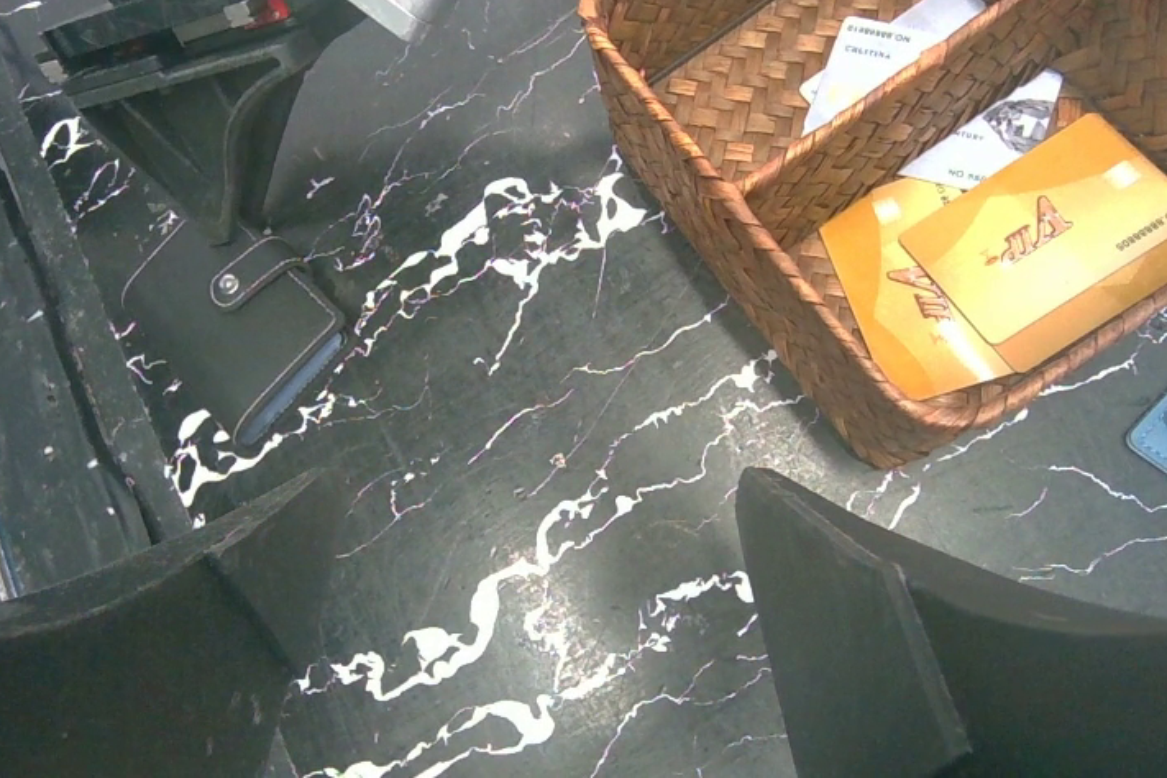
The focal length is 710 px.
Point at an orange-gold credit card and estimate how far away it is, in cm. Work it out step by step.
Pixel: (1080, 204)
Opposite edges: (947, 294), (1149, 163)
Size in pixels = sqrt((1149 - 947)**2 + (294 - 163)**2) = 241 px
Real size ~ 8.4 cm
Depth = focal length * real size / size in pixels = 710 * 8.4 / 241 = 24.7 cm
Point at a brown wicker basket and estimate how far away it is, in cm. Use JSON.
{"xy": [752, 183], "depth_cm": 21.2}
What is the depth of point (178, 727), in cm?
8.2
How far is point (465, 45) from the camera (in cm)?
34.4
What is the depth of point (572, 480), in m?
0.289
